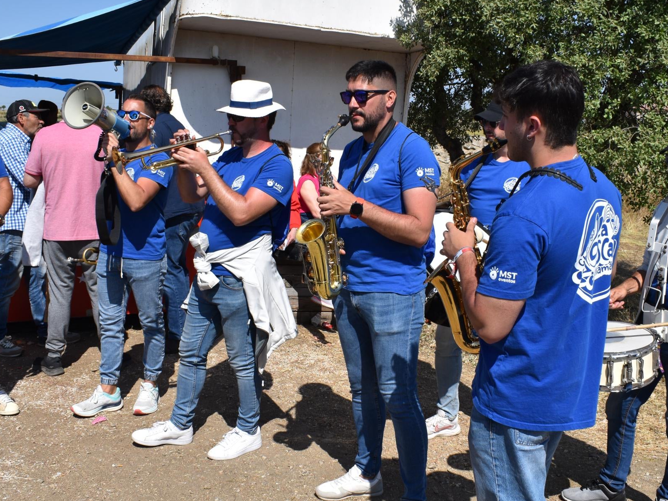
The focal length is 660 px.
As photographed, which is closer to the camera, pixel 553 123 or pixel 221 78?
pixel 553 123

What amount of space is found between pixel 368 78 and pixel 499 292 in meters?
1.56

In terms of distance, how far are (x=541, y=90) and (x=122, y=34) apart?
24.0 feet

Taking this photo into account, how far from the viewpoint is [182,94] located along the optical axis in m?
7.55

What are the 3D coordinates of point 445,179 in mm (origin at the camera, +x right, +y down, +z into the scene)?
(678, -434, 3991)

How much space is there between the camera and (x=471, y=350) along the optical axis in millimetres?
3146

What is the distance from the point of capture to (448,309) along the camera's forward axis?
323 centimetres

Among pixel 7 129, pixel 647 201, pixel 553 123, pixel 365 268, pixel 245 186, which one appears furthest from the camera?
pixel 647 201

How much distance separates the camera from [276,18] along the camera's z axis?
23.5 feet

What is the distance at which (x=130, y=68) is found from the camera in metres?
10.8

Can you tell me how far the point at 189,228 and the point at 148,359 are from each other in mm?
1495

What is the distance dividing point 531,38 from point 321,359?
152 inches

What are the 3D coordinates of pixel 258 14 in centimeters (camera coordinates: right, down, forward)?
(-80, -251, 706)

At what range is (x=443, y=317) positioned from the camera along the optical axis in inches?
148

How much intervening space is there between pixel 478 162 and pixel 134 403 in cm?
302

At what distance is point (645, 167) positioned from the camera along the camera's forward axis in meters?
6.67

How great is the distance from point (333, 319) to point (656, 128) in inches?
149

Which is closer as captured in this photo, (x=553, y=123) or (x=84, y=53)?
(x=553, y=123)

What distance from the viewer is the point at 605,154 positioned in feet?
21.4

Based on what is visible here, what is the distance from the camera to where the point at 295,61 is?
8042 millimetres

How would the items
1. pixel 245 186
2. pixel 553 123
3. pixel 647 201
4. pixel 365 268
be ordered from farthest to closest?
pixel 647 201 → pixel 245 186 → pixel 365 268 → pixel 553 123

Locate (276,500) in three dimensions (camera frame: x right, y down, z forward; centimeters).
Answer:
(-32, 138, 369)

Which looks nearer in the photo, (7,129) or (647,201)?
(7,129)
